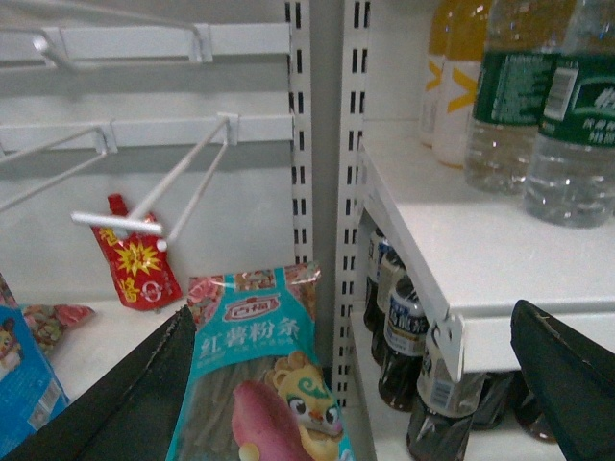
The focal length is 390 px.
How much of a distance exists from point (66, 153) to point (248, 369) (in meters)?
0.347

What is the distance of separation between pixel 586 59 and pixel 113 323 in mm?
598

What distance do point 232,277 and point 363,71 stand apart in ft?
1.123

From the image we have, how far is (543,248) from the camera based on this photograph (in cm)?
26.5

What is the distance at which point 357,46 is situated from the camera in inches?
17.96

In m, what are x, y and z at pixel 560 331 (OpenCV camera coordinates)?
(0.054, 0.020, 0.085)

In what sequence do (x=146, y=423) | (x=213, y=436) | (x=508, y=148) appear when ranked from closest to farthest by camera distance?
(x=146, y=423) < (x=508, y=148) < (x=213, y=436)

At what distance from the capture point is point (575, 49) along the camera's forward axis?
24.2 cm

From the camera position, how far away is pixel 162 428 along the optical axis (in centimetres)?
8.2

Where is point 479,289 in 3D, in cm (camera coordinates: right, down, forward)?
(9.4, 2.9, 22.4)

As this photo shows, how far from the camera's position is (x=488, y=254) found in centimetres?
25.9

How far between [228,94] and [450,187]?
0.280m

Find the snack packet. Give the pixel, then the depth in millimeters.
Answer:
[255, 376], 404 millimeters

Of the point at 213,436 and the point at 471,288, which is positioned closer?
the point at 471,288

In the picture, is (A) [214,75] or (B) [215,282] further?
(B) [215,282]

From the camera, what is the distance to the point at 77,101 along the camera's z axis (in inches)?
17.53

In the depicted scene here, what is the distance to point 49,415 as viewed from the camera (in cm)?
36.9

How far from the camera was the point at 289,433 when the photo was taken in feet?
1.157
